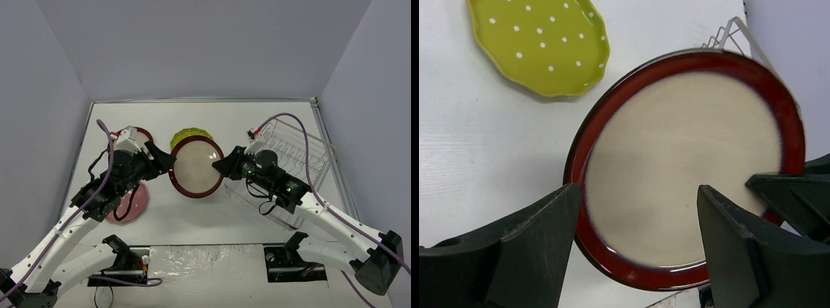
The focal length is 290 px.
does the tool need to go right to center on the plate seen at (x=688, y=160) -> Yes.
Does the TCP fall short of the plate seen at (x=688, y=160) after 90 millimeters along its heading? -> No.
